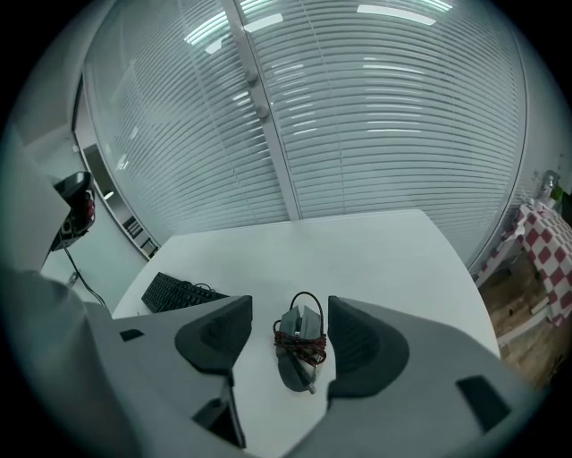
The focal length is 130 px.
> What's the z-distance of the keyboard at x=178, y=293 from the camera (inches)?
11.5 inches
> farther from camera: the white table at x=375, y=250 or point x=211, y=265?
Point x=211, y=265
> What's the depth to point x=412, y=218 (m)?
0.322 meters
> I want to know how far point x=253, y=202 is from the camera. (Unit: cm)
51.4 centimeters
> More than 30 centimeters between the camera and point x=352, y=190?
Yes
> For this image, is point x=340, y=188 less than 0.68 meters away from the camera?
Yes
